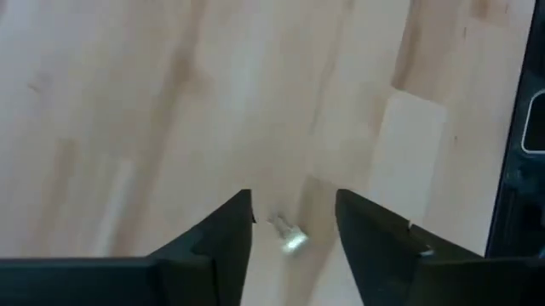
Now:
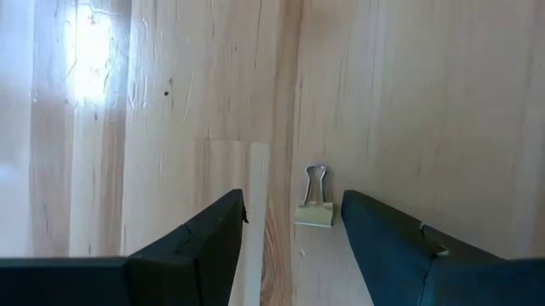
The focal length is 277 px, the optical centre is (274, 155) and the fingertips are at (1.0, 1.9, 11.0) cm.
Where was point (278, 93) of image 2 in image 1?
[153, 125]
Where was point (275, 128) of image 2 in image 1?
[144, 151]
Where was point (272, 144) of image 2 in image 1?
[139, 162]
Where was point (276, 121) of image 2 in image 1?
[146, 146]
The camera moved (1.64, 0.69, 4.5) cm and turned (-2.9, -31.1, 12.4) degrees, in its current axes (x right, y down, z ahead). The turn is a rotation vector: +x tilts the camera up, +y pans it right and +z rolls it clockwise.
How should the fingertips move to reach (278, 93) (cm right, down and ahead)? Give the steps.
Same point in image 1: (153, 125)
Lens distortion: small
Without the rotation = (153, 125) rotated by (2.9, 31.1, -12.4) degrees = (304, 122)
Disparity in y = 122 - 93 = 29 px
Pixels from centre = 122 - 155 = -33 px
Depth = (focal length * move down - pixels from centre * move ahead) / disparity = (277 * 0.69 - (-33) * 4.5) / 29 = (191.13 - (-148.5)) / 29 = 339.63 / 29 = 11.7 cm
Right of the camera = (x - centre x) * depth / focal length = (278 - 274) * 11.7 / 277 = 0.2 cm
Down from the camera = (y - centre y) * depth / focal length = (93 - 155) * 11.7 / 277 = -2.6 cm
Offset = (right, down, depth) - fingertips = (0.2, -2.6, 11.7) - (1.0, 1.9, 11.0) = (-0.8, -4.5, 0.7) cm
If I closed now, would that point be between the fingertips? no
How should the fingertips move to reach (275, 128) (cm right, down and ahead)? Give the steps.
Same point in image 1: (144, 151)
Lens distortion: small
Without the rotation = (144, 151) rotated by (2.9, 31.1, -12.4) degrees = (302, 148)
Disparity in x = 302 - 275 = 27 px
Pixels from centre = 302 - 274 = 28 px
Depth = (focal length * move right - pixels from centre * move ahead) / disparity = (277 * 1.64 - 28 * 4.5) / 27 = (454.28 - 126) / 27 = 328.28 / 27 = 12.2 cm
Right of the camera = (x - centre x) * depth / focal length = (275 - 274) * 12.2 / 277 = 0.0 cm
Down from the camera = (y - centre y) * depth / focal length = (128 - 155) * 12.2 / 277 = -1.2 cm
Offset = (right, down, depth) - fingertips = (0.0, -1.2, 12.2) - (1.0, 1.9, 11.0) = (-1.0, -3.1, 1.2) cm
If I closed now, would that point be between the fingertips? no
